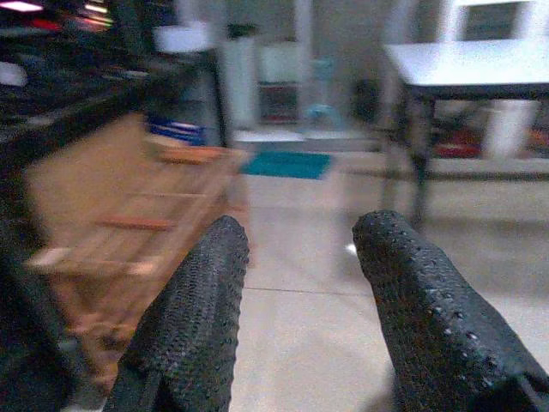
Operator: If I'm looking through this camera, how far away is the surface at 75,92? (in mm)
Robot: 848 millimeters
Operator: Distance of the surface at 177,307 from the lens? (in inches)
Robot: 2.5 inches
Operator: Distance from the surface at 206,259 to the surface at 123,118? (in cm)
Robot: 97.1 centimeters
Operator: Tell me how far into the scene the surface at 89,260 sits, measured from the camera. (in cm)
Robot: 66.2 centimeters
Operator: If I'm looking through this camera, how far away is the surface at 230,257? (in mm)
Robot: 79 millimeters
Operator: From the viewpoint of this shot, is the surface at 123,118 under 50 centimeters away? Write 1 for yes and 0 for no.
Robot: 0
